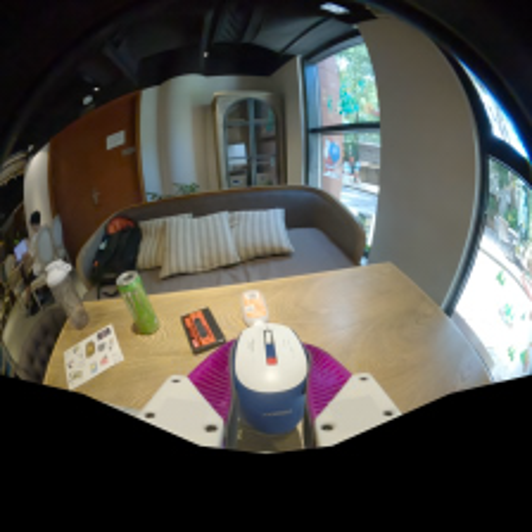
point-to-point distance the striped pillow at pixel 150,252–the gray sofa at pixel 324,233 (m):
1.13
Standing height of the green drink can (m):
0.15
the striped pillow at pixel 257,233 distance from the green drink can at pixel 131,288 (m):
0.89
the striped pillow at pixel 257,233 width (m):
0.30
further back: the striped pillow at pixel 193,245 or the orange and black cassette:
striped pillow
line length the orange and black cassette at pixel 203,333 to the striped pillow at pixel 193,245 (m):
0.82
